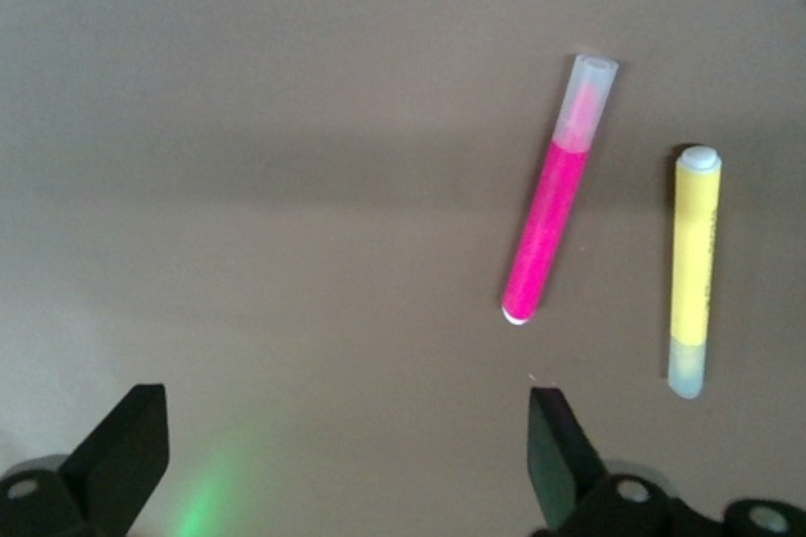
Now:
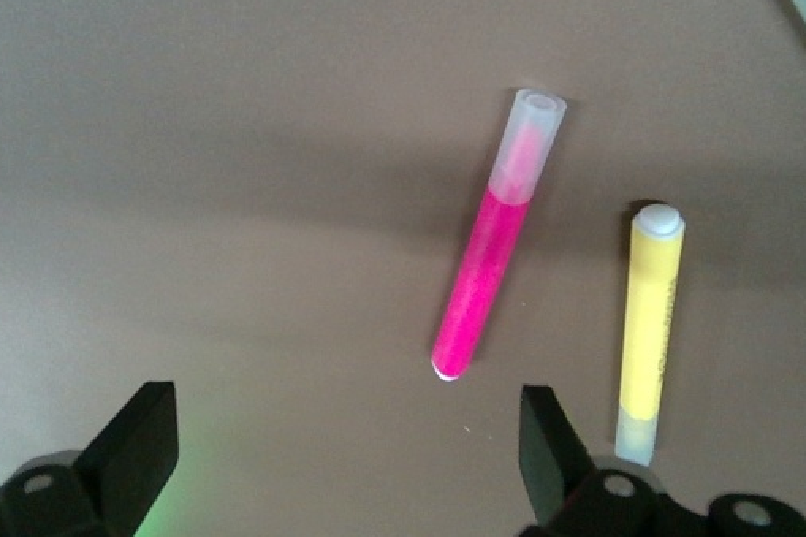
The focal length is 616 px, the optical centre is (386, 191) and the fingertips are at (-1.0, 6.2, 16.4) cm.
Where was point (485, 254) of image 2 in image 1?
[552, 199]
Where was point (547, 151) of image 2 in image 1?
[602, 105]
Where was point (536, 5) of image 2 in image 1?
out of view
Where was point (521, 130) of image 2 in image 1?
[582, 87]
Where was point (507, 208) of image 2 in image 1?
[571, 156]
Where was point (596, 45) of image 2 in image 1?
[639, 13]
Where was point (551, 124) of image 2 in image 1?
[606, 81]
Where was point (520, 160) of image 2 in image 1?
[581, 113]
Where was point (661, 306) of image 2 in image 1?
[705, 235]
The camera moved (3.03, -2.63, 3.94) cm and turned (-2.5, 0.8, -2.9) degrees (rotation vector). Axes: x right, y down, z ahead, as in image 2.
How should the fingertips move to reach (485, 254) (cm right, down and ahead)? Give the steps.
In image 1: (552, 199)
Lens distortion: small
Corrected for the turn = (552, 199) rotated by (2.5, -0.8, 2.9) degrees = (543, 180)
Disparity in y = 180 - 254 = -74 px
Pixels from centre = 180 - 191 = -11 px
Depth = (focal length · move down - pixels from centre · move ahead) / disparity = (616 · (-2.63) - (-11) · 3.94) / (-74) = (-1620.08 - (-43.34)) / (-74) = -1576.74 / (-74) = 21.3 cm
Right of the camera = (x - centre x) · depth / focal length = (485 - 386) · 21.3 / 616 = 3.4 cm
Down from the camera = (y - centre y) · depth / focal length = (254 - 191) · 21.3 / 616 = 2.2 cm
Offset = (right, down, depth) - fingertips = (3.4, 2.2, 21.3) - (-1.0, 6.2, 16.4) = (4.4, -4.0, 4.9) cm
Between the fingers? no
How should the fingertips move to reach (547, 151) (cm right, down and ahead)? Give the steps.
In image 1: (602, 105)
Lens distortion: small
Corrected for the turn = (602, 105) rotated by (2.5, -0.8, 2.9) degrees = (599, 89)
Disparity in y = 89 - 151 = -62 px
Pixels from centre = 89 - 191 = -102 px
Depth = (focal length · move down - pixels from centre · move ahead) / disparity = (616 · (-2.63) - (-102) · 3.94) / (-62) = (-1620.08 - (-401.88)) / (-62) = -1218.2 / (-62) = 19.6 cm
Right of the camera = (x - centre x) · depth / focal length = (547 - 386) · 19.6 / 616 = 5.1 cm
Down from the camera = (y - centre y) · depth / focal length = (151 - 191) · 19.6 / 616 = -1.3 cm
Offset = (right, down, depth) - fingertips = (5.1, -1.3, 19.6) - (-1.0, 6.2, 16.4) = (6.1, -7.5, 3.2) cm
Between the fingers? no
